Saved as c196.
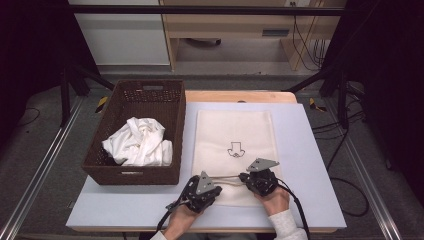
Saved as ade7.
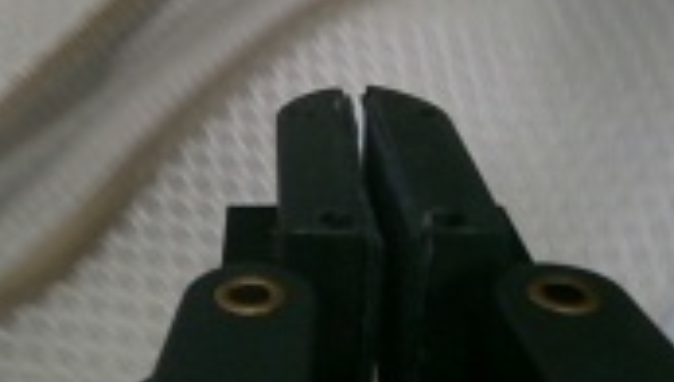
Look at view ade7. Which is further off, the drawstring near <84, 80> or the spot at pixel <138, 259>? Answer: I think the drawstring near <84, 80>.
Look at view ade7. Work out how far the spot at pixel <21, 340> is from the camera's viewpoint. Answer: Depth: 0.107 meters.
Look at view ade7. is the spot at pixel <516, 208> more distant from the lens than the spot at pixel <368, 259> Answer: yep
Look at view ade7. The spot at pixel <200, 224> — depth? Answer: Close to 0.110 meters.
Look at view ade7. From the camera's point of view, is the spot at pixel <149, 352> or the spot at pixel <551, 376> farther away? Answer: Looks like the spot at pixel <149, 352>.
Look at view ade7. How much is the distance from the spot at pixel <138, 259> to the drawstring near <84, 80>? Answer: They're about 0.036 meters apart.
